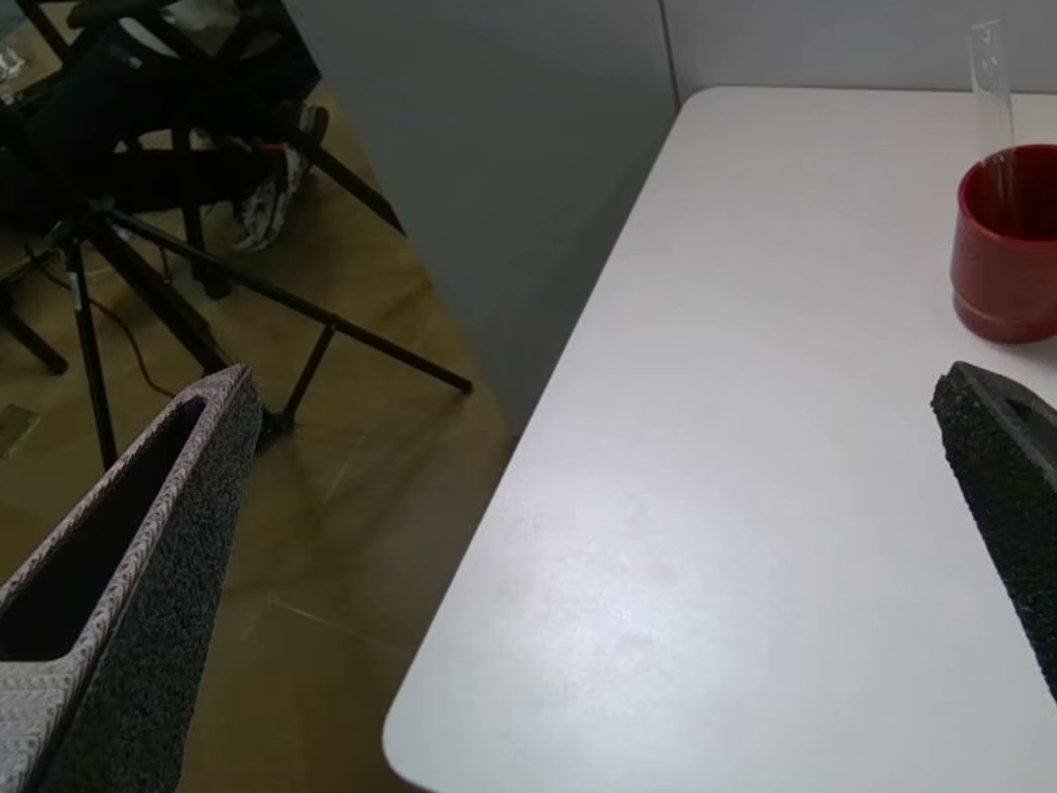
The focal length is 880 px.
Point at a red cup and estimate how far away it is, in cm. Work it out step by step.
Location: (1026, 257)
Edge pixels: (1026, 341), (1046, 145)
Size in pixels = sqrt((1046 - 1026)^2 + (341 - 145)^2) = 197 px
Actual size ≈ 11.3 cm
Distance = focal length * actual size / size in pixels = 880 * 11.3 / 197 = 50.5 cm
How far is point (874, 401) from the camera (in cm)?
53.5
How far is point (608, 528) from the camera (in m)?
0.538
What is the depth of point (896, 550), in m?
0.479
